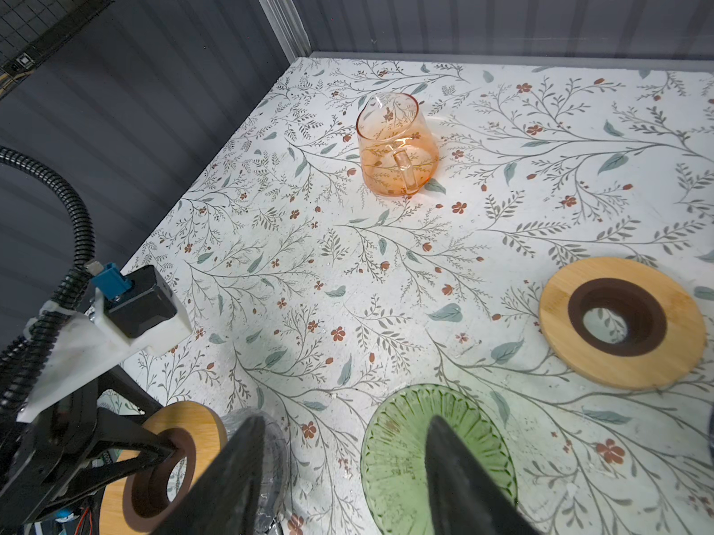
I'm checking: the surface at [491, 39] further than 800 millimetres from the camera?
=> No.
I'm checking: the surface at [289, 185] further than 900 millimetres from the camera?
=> No.
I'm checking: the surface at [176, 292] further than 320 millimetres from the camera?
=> Yes.
